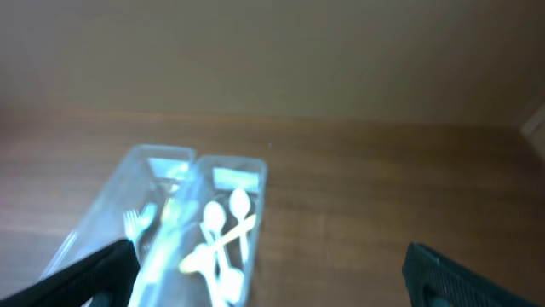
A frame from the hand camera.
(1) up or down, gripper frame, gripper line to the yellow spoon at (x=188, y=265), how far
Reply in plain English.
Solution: Target offset 28.6 cm down.
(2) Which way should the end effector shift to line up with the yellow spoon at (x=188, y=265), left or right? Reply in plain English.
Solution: Left, as far as I can tell.
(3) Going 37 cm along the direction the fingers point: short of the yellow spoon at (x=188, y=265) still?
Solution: no
